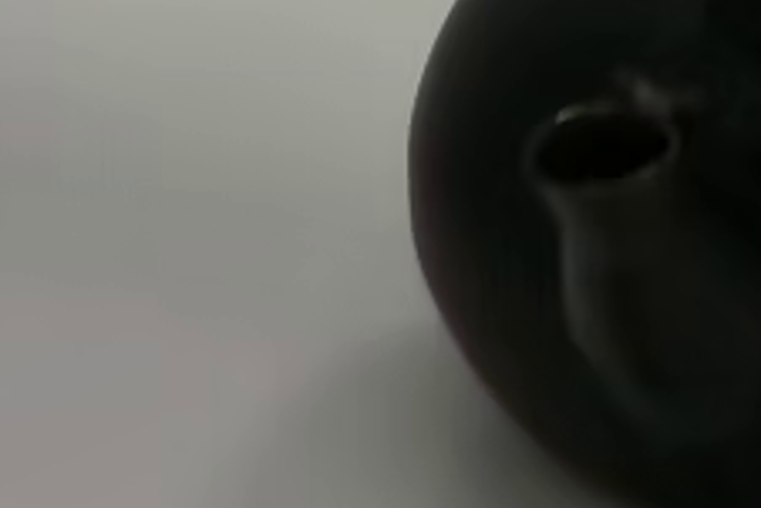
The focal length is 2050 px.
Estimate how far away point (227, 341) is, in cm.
38.0
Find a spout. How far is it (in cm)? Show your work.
Position in the image: (681, 321)
Edges: (571, 326), (728, 222)
Size in the image = √((728 - 571)² + (326 - 222)²) = 188 px
True size ≈ 2.2 cm
Depth = focal length · true size / size in the image = 2050 · 2.2 / 188 = 24.0 cm
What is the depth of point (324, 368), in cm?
36.7
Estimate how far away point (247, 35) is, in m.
0.543
